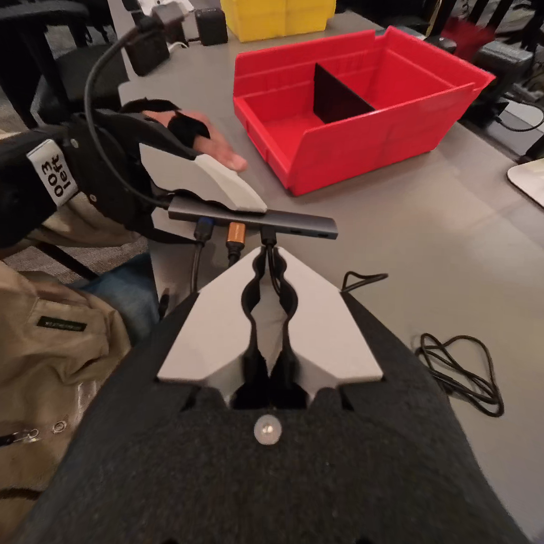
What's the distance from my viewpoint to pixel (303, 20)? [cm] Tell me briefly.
Pixel (303, 20) appears at a camera distance of 64.6 cm.
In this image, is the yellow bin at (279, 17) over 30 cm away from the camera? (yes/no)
yes
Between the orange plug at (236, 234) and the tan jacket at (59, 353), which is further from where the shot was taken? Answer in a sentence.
Comparing the tan jacket at (59, 353) with the orange plug at (236, 234), the object at greater depth is the tan jacket.
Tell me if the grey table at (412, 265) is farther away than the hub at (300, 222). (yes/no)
yes
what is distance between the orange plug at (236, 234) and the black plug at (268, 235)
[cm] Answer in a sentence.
Measured in 3D, the distance from the orange plug at (236, 234) to the black plug at (268, 235) is 2.1 cm.
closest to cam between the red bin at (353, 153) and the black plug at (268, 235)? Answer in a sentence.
In this photo, of the red bin at (353, 153) and the black plug at (268, 235), the one closer to the camera is the black plug.
